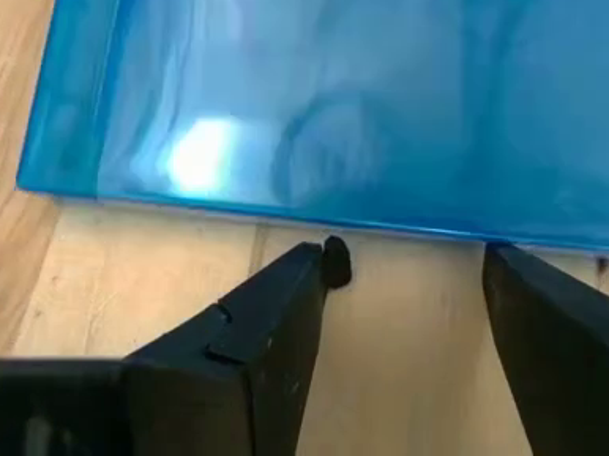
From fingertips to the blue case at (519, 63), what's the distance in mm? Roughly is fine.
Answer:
About 57 millimetres straight-line.
